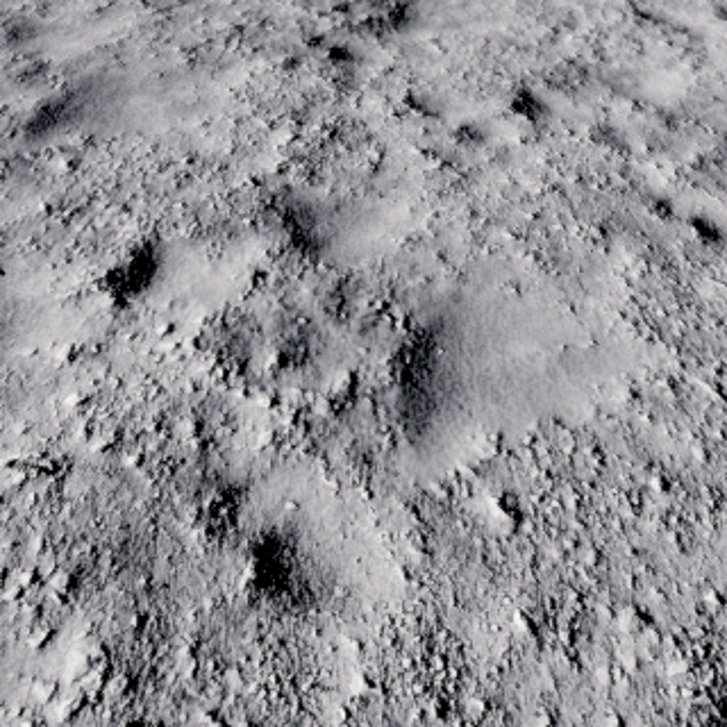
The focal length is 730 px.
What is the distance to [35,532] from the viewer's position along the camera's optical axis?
3314mm

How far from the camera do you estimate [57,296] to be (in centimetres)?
445

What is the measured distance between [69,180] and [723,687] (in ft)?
16.7

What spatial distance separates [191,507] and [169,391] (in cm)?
76

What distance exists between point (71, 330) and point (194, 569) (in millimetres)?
1760

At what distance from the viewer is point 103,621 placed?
303cm

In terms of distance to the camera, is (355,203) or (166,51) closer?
(355,203)

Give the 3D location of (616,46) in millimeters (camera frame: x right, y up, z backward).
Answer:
(2864, 3564, -7983)

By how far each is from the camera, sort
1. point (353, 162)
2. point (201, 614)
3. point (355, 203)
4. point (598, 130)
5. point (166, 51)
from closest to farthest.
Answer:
point (201, 614) → point (355, 203) → point (353, 162) → point (598, 130) → point (166, 51)

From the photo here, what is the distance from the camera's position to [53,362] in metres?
4.06

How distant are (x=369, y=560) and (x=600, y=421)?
1531 millimetres

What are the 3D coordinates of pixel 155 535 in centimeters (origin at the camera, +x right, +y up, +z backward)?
(-92, -76, -332)

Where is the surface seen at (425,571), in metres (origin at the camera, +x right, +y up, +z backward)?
(0.29, -0.92, -3.21)

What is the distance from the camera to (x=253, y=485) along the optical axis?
352cm

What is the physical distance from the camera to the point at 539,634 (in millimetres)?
3009

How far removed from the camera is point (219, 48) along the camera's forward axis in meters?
7.31

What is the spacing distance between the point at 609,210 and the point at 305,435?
3.20 meters

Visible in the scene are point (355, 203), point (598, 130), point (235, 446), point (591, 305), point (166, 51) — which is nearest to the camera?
point (235, 446)

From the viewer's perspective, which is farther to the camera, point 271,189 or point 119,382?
point 271,189

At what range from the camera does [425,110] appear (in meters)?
6.56

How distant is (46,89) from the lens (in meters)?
6.39

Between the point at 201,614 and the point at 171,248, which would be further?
the point at 171,248

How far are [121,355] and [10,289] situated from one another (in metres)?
0.93
